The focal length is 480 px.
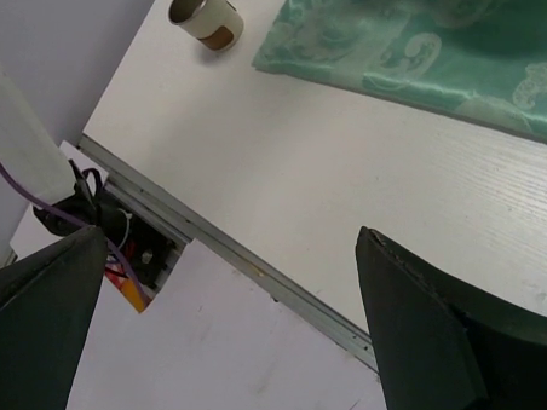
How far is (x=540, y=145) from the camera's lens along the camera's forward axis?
15.87 inches

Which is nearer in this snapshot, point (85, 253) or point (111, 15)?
point (85, 253)

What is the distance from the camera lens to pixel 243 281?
0.537 meters

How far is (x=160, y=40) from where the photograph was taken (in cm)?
79.3

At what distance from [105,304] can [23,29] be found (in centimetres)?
47.9

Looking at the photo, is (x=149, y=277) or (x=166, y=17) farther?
(x=166, y=17)

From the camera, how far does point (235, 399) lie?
19.59 inches

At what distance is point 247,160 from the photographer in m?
0.592

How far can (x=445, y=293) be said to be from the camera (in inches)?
3.72

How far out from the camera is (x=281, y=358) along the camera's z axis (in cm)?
48.1

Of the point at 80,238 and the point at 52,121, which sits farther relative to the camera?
the point at 52,121

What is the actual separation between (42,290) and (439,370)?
0.273ft

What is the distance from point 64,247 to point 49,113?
0.823m

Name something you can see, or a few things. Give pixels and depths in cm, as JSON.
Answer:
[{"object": "small metal cup", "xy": [205, 13], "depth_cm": 61.7}, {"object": "mat", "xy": [444, 45], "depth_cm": 46.9}]

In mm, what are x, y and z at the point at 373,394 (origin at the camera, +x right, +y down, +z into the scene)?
(86, 164, 419)

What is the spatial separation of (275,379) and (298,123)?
28.3 centimetres

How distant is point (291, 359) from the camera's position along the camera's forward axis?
0.474 metres

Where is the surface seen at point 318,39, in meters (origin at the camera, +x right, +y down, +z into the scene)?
(0.055, -0.203, 0.575)
